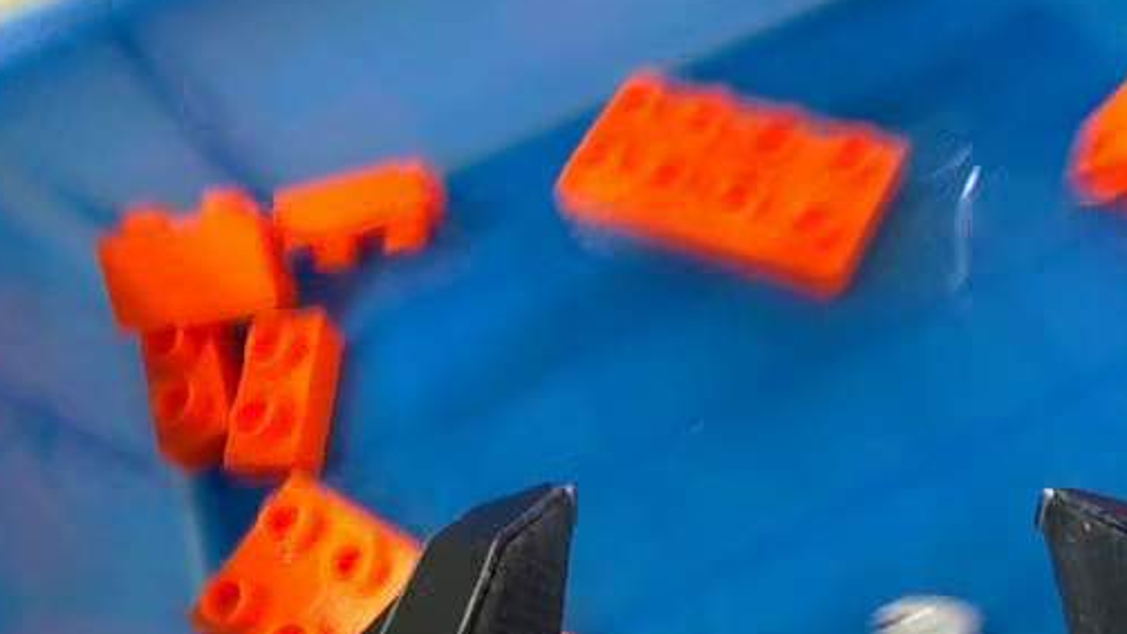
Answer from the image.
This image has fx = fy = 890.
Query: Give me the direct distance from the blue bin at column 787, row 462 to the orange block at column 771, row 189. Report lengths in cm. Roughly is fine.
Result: 6 cm
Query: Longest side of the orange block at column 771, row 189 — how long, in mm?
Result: 63 mm
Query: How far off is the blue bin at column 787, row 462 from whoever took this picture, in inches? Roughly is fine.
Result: 6 in
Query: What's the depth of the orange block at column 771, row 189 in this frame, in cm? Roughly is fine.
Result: 18 cm
